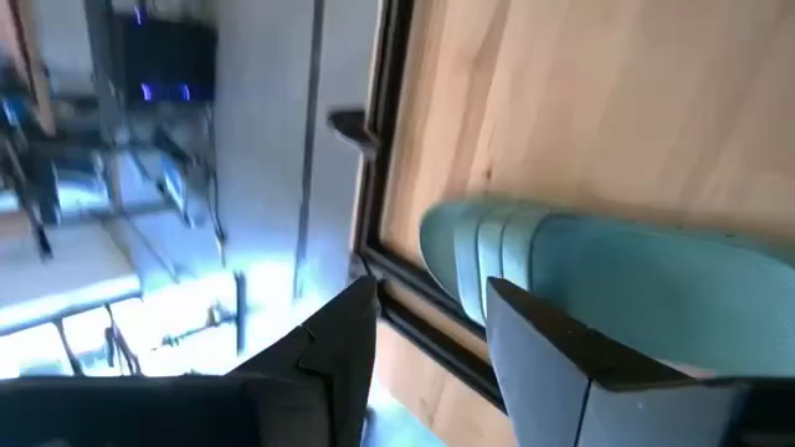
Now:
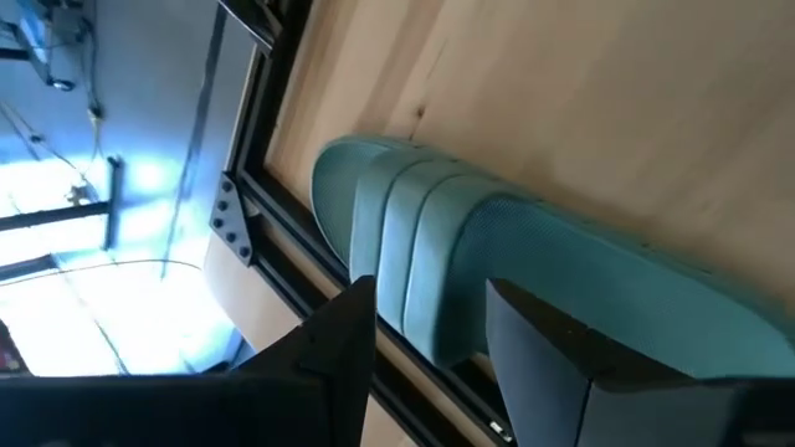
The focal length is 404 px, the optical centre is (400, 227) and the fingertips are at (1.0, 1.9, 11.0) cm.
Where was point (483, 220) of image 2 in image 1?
[547, 238]
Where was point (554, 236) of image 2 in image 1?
[606, 238]
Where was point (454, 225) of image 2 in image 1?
[525, 247]
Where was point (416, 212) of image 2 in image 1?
[499, 244]
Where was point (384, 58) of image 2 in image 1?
[455, 143]
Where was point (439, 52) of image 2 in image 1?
[492, 129]
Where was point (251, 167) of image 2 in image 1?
[371, 241]
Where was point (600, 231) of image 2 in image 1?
[641, 225]
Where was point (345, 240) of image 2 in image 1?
[453, 278]
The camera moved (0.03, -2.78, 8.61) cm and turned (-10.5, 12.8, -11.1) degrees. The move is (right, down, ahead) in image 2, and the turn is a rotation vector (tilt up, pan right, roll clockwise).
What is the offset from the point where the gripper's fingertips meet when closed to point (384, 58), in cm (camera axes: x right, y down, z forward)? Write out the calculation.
Same point in image 1: (455, 143)
Lens distortion: small
With the camera's turn undone = (455, 143) rotated by (10.5, -12.8, 11.1) degrees = (388, 67)
Parallax in y = 67 - 58 = 9 px, too small to triangulate
Depth by eye ≈ 25.2 cm
Right of the camera = (x - centre x) × depth / focal length = (384 - 400) × 25.2 / 404 = -1.0 cm
Down from the camera = (y - centre y) × depth / focal length = (58 - 227) × 25.2 / 404 = -10.5 cm
From the fingertips = (right, down, depth) - fingertips = (-1.0, -10.5, 25.2) - (1.0, 1.9, 11.0) = (-2.0, -12.4, 14.2) cm
Would the fingertips close on that exact spot? no
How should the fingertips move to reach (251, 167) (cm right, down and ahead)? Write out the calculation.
Same point in image 1: (371, 241)
Lens distortion: small
With the camera's turn undone = (371, 241) rotated by (10.5, -12.8, 11.1) degrees = (282, 150)
Parallax in x = 282 - 251 = 31 px
Pixels from centre = 282 - 400 = -118 px
Depth = (focal length × move right - pixels from centre × move ahead) / parallax = (404 × 0.03 - (-118) × 8.61) / 31 = (12.12 - (-1015.98)) / 31 = 1028.1 / 31 = 33.2 cm
Right of the camera = (x - centre x) × depth / focal length = (251 - 400) × 33.2 / 404 = -12.2 cm
Down from the camera = (y - centre y) × depth / focal length = (167 - 227) × 33.2 / 404 = -4.9 cm
From the fingertips = (right, down, depth) - fingertips = (-12.2, -4.9, 33.2) - (1.0, 1.9, 11.0) = (-13.2, -6.8, 22.2) cm
Would the fingertips close on that exact spot? no
